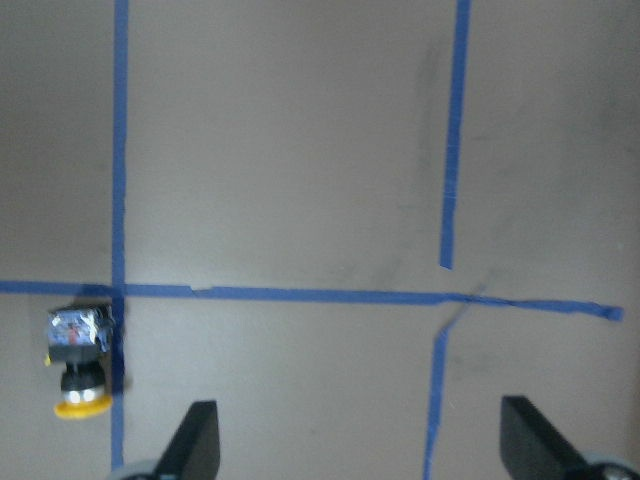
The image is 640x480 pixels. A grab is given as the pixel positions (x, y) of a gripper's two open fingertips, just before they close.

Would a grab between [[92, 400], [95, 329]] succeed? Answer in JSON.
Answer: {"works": false, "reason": "finger_hits_object"}

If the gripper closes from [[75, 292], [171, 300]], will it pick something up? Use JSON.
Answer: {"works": false, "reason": "finger_hits_object"}

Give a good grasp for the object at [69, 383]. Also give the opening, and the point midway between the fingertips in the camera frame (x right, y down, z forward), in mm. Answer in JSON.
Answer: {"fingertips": [[40, 350], [141, 349]], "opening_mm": 76, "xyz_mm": [-171, 81, 344]}

